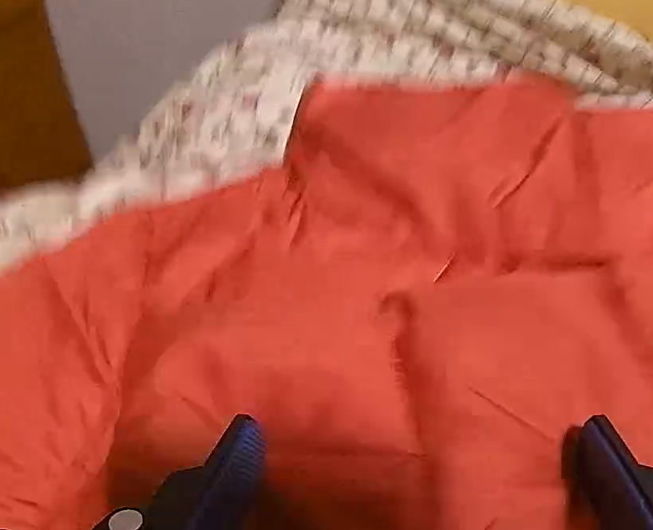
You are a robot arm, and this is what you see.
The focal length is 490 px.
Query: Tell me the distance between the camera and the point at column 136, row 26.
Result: 1302 millimetres
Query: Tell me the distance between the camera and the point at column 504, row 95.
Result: 210 millimetres
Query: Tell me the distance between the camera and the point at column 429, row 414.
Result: 122 millimetres
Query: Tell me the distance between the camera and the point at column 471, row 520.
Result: 96 millimetres
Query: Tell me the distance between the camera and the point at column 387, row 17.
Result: 765 millimetres
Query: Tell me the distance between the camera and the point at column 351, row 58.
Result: 652 millimetres
